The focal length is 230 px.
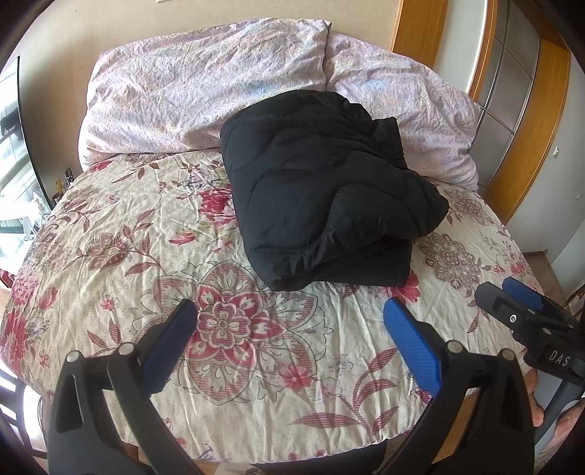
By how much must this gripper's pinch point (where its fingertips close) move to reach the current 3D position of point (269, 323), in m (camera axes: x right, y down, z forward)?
(-0.023, 0.054, 0.094)

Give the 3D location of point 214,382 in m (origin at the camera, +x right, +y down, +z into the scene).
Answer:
(-0.073, 0.136, 0.173)

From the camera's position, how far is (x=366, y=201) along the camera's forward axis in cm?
21.6

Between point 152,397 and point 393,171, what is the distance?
39.2 centimetres

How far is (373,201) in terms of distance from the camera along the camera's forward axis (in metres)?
0.218

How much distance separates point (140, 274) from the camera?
236 mm

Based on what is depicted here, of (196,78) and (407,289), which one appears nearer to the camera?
(407,289)

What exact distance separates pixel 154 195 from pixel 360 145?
348 mm

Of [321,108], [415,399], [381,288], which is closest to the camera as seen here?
[415,399]

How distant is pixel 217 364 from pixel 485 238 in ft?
2.005

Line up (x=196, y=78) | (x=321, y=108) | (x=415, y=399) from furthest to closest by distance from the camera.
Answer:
(x=196, y=78), (x=321, y=108), (x=415, y=399)

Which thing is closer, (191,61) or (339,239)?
(339,239)

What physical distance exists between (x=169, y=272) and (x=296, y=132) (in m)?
0.240

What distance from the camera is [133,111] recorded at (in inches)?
14.58

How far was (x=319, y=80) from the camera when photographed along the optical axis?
0.427 meters

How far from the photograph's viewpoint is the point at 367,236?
214mm

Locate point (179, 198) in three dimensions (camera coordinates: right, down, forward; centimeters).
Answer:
(-18.8, -6.9, 34.3)

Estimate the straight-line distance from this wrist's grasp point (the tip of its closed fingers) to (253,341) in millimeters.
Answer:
111

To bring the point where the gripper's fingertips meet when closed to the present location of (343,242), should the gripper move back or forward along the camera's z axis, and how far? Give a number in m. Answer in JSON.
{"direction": "forward", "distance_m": 0.076}

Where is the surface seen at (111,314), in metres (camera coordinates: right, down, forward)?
(-0.209, 0.087, 0.189)

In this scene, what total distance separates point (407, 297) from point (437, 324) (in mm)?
62

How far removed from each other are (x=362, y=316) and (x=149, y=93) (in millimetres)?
624

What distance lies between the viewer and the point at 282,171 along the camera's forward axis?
0.786 feet

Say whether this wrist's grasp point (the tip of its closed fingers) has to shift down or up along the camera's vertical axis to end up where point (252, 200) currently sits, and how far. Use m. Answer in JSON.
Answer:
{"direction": "up", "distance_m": 0.077}

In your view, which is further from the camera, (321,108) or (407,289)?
(321,108)

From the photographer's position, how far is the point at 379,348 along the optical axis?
0.216 m

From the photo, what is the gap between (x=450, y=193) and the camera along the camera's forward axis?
0.526 meters
